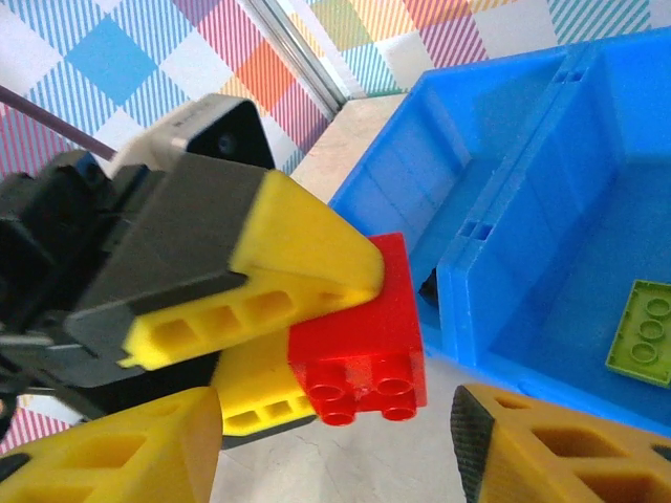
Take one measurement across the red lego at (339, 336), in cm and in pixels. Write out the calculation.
True size ~ 3.1 cm
Opposite edges: (289, 345), (417, 323)
Size in the image = sqrt((417 - 289)**2 + (345 - 323)**2) = 130 px
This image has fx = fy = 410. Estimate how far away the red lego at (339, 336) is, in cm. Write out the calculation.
Depth = focal length * true size / size in the image = 410 * 3.1 / 130 = 9.8 cm
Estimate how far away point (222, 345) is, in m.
0.102
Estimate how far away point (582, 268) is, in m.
0.309
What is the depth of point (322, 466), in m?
0.347
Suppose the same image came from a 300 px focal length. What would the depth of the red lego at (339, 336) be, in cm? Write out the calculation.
Depth = focal length * true size / size in the image = 300 * 3.1 / 130 = 7.2 cm
